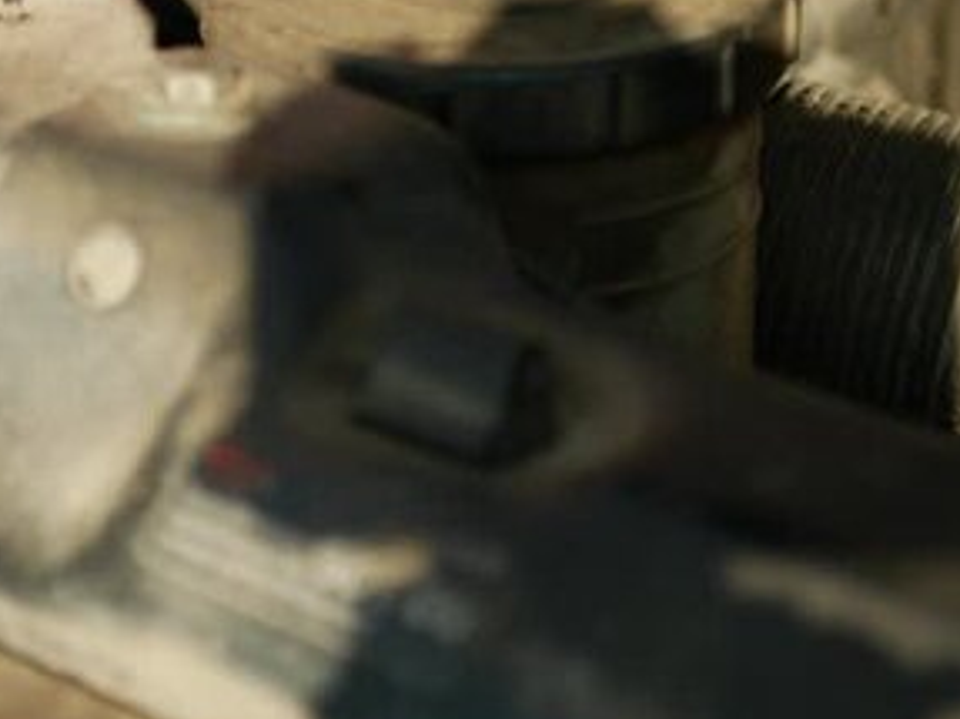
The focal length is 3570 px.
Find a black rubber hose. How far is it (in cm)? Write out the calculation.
Position in the image: (868, 242)
Endpoints: (864, 399), (871, 101)
Span in pixels = √((871 − 864)² + (399 − 101)²) = 298 px
Actual span ≈ 5.5 cm
Depth = focal length × actual span / span in pixels = 3570 × 5.5 / 298 = 65.9 cm
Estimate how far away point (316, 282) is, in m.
0.486
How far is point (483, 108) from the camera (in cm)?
52.4
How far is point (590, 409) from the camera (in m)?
0.473
